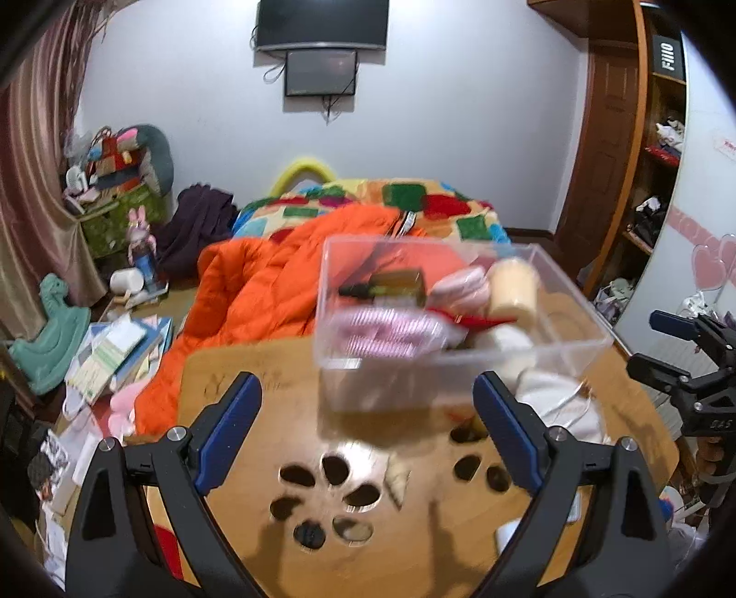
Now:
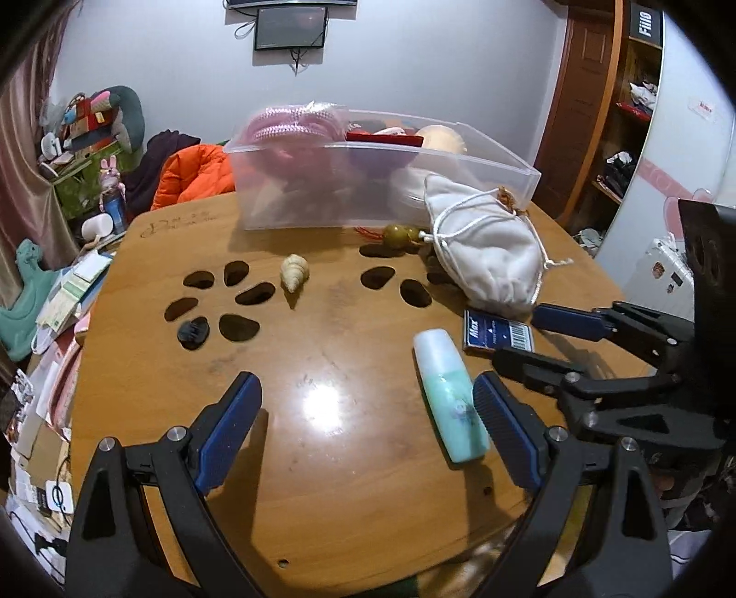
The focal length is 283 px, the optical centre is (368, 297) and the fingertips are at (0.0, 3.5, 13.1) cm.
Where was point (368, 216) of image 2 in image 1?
[452, 394]
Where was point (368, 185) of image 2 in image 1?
[456, 370]
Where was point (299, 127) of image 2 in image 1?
[400, 348]
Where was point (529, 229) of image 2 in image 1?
[597, 413]
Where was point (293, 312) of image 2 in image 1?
[400, 513]
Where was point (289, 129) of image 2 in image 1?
[390, 352]
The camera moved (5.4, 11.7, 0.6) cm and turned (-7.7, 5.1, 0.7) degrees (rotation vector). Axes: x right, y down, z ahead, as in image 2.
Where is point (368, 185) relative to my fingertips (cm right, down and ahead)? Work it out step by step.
Same point in image 1: (456, 370)
Lens distortion: too large to triangulate
Depth by eye ≈ 19.8 cm
Right of the camera ≈ 0.0 cm
Down from the camera ≈ -8.3 cm
From the fingertips = (right, down, depth) - fingertips = (0.0, -8.3, 19.8) - (0.0, 3.5, 13.1) = (0.0, -11.8, 6.7) cm
Would closing now pinch that exact spot? no
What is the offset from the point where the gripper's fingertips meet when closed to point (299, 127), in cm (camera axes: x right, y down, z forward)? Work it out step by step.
Same point in image 1: (400, 348)
Lens distortion: too large to triangulate
Depth by eye ≈ 15.4 cm
Right of the camera ≈ -4.4 cm
Down from the camera ≈ -10.9 cm
From the fingertips = (right, down, depth) - fingertips = (-4.4, -10.9, 15.4) - (0.0, 3.5, 13.1) = (-4.4, -14.4, 2.3) cm
Would closing now pinch that exact spot? no
